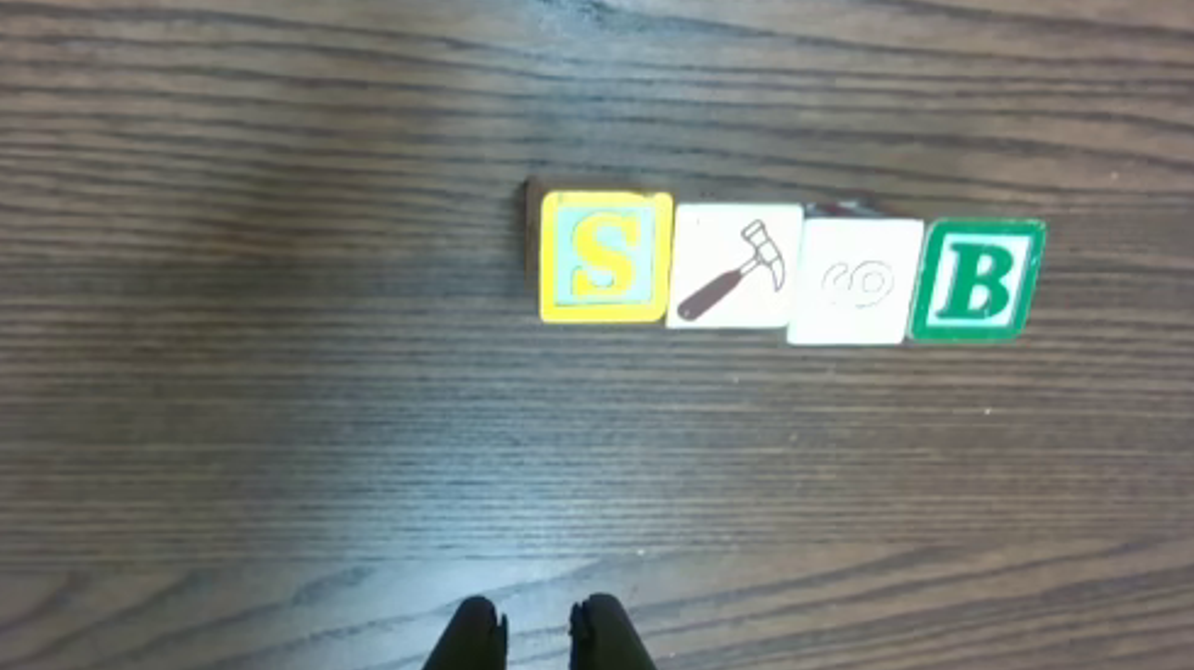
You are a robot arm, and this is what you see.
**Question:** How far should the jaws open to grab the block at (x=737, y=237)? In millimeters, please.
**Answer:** 29

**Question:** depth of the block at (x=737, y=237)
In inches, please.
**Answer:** 7.0

